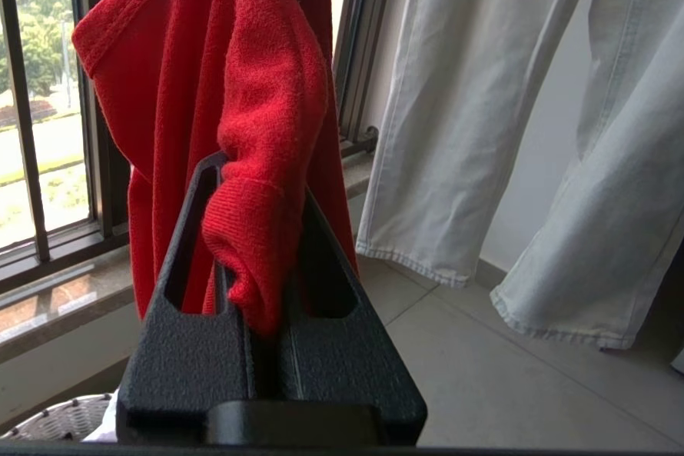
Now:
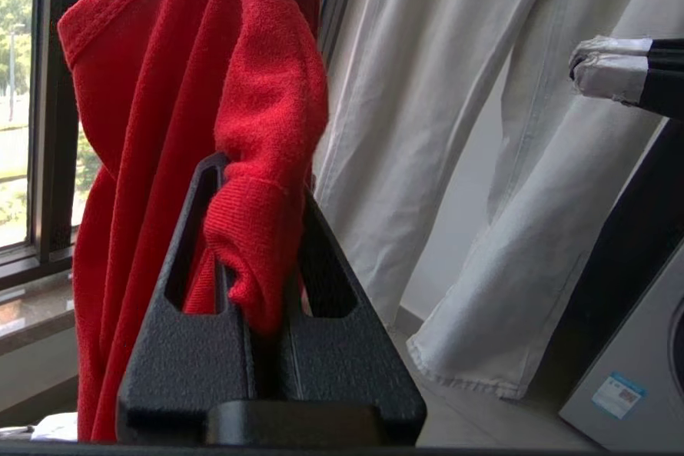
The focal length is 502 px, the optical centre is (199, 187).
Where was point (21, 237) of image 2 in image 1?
[85, 215]
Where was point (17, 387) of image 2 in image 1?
[95, 359]
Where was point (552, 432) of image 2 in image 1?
[660, 384]
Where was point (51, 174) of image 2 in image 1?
[106, 155]
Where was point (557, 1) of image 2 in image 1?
out of view
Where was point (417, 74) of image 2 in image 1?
[485, 1]
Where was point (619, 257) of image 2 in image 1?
out of view
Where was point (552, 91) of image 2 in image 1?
out of view
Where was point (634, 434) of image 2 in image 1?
out of view
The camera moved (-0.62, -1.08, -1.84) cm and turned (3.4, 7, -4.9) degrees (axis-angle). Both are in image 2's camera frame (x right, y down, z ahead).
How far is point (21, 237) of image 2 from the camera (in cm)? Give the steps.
Same point in image 1: (85, 215)
Lens distortion: small
With the camera's turn undone = (85, 215) rotated by (-3.4, -7, 4.9) degrees = (14, 234)
Shift in x = 14 - 21 = -7 px, too small to triangulate
Depth by eye ≈ 99.2 cm
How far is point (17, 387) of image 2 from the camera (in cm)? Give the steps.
Same point in image 1: (95, 359)
Lens distortion: small
With the camera's turn undone = (95, 359) rotated by (-3.4, -7, 4.9) degrees = (9, 387)
Shift in x = 9 - 17 = -8 px, too small to triangulate
Depth by eye ≈ 94.5 cm
